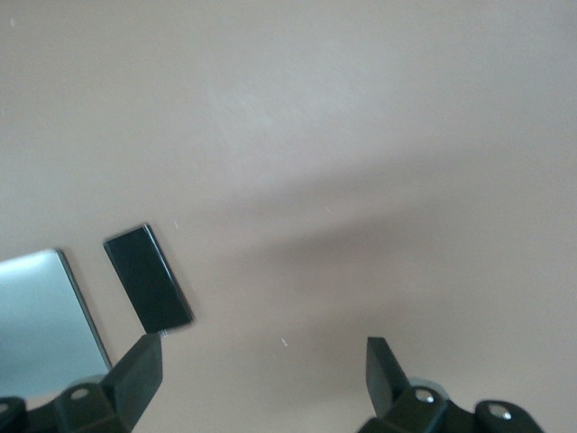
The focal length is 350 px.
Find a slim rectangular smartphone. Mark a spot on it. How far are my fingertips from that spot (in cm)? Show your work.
Where the fingertips would meet: pixel (267, 345), depth ≈ 16.4 cm
Slim rectangular smartphone: pixel (135, 253), depth ≈ 48.7 cm
Forward = object depth - fingertip depth = 48.7 - 16.4 = 32.3 cm
Right of the fingertips ≈ -20.6 cm
Down from the fingertips ≈ -1.1 cm
Straight-line distance = sqrt(forward^2 + right^2 + down^2) = sqrt(32.3^2 + (-20.6)^2 + (-1.1)^2) = 38.3 cm
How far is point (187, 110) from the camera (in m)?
0.446
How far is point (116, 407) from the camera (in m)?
0.113
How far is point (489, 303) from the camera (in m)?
0.476
